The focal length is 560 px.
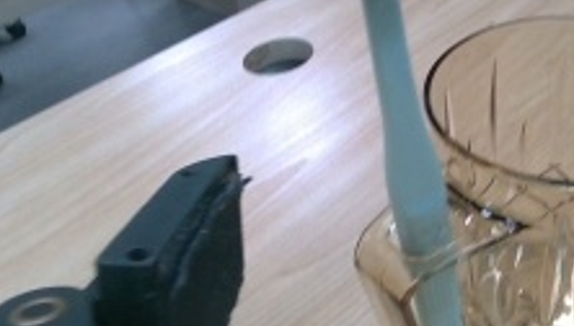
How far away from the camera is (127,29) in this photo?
2.032 metres

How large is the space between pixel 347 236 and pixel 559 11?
0.802 feet

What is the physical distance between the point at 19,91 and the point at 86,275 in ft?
5.713

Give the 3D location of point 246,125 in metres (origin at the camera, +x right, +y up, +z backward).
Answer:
(-0.023, 0.022, -0.340)

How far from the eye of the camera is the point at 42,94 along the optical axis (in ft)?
5.846

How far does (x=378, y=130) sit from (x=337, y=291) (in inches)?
4.29

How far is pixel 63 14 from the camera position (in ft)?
7.426

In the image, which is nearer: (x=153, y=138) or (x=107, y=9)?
(x=153, y=138)

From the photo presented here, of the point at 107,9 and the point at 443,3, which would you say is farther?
the point at 107,9

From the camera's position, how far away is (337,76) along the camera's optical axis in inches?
14.23

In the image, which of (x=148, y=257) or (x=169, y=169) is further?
(x=169, y=169)

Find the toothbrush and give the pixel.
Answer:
(396,109)

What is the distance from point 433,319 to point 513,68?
89 mm

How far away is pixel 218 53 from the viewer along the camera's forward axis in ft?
1.380

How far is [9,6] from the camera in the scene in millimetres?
1371

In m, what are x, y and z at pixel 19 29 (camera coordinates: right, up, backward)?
(-0.976, 0.492, -2.198)

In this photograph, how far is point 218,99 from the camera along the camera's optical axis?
371 millimetres

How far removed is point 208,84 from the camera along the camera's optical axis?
1.271ft
